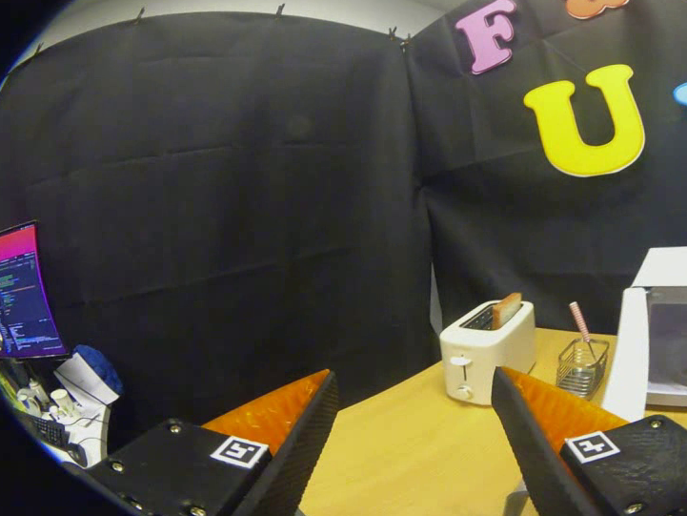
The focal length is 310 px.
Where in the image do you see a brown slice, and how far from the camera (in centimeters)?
[507,309], 45.6 centimeters

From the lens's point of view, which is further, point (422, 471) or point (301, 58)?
point (301, 58)

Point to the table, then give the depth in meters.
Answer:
(426, 459), 0.362 meters

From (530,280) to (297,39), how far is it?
1.147m

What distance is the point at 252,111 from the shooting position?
764mm

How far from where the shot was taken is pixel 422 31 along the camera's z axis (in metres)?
0.896

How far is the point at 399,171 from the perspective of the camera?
946 mm

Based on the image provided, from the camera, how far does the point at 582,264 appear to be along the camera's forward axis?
58.0 centimetres

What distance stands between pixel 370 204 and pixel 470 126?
1.365 feet

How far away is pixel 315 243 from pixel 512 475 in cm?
73.6

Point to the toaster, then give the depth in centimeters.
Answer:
[485, 354], 41.0 centimeters

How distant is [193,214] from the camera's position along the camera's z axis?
71.5cm

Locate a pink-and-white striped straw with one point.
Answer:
(580, 319)

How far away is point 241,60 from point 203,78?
138 millimetres

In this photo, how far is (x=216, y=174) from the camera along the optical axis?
0.734 metres

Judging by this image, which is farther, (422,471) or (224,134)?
(224,134)

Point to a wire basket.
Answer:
(583, 366)

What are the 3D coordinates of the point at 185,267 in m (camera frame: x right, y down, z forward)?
(-0.397, 0.028, 0.707)

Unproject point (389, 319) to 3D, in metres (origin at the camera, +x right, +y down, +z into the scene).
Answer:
(0.133, 0.216, 0.923)

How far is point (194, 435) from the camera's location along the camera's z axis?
0.251ft

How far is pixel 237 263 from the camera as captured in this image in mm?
758

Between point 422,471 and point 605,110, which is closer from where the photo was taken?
point 422,471
